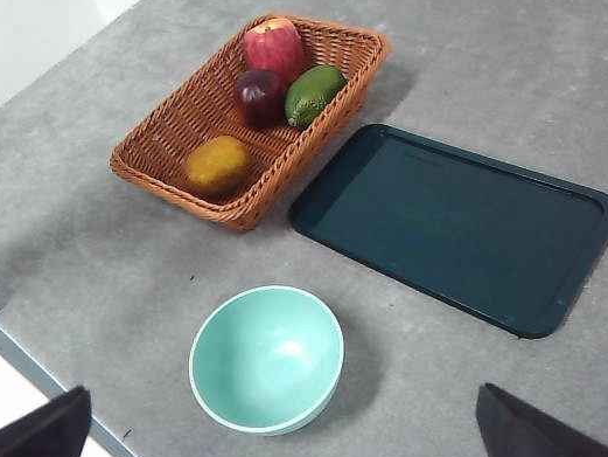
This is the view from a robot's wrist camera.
Quick check: width of the golden-brown kiwifruit? Roughly is fine. approximately 71 mm
If you measured the flat black tray with a tape, what would you get along its longest side? Roughly is fine. approximately 267 mm
Quick one: depth of the dark red fruit at 259,95? Roughly is fine. approximately 561 mm
Is the red apple nearer to the camera than the flat black tray, or the other way round? the flat black tray
